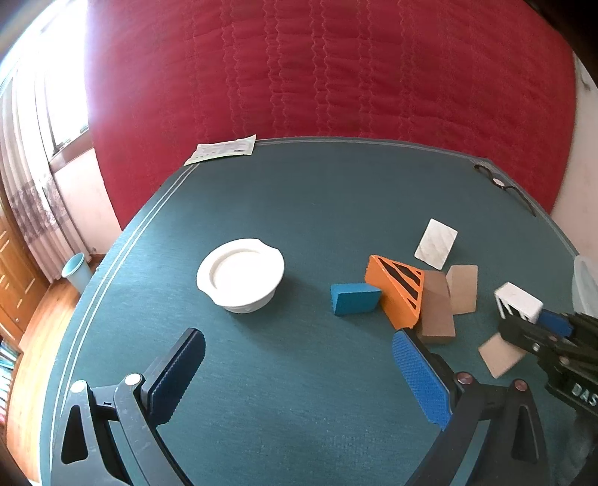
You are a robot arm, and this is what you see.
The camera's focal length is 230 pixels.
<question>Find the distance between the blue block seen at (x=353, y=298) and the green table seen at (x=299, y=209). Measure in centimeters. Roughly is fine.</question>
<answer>14 cm</answer>
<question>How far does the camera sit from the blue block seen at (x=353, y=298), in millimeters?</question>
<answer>144 mm</answer>
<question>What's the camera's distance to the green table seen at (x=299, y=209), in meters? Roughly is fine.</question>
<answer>0.25 m</answer>
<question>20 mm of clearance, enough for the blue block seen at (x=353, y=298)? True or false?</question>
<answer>false</answer>
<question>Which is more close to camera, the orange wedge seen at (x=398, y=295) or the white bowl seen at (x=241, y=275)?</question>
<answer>the orange wedge</answer>
